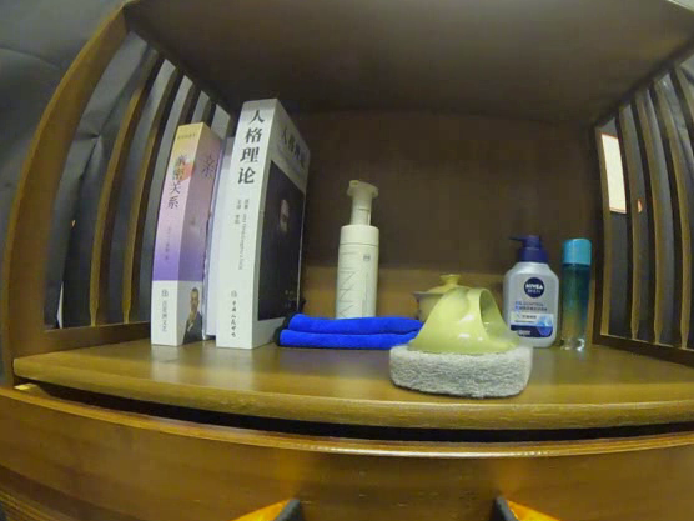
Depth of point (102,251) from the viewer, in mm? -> 330 millimetres
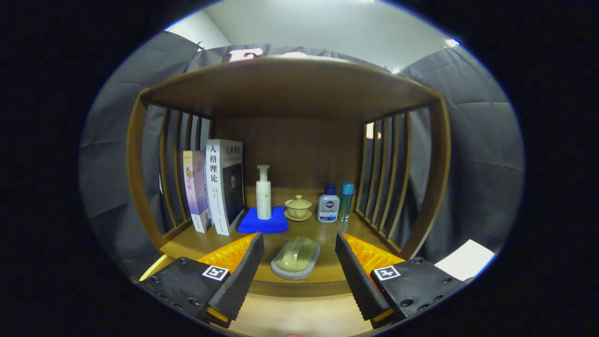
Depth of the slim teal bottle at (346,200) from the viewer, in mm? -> 446 millimetres
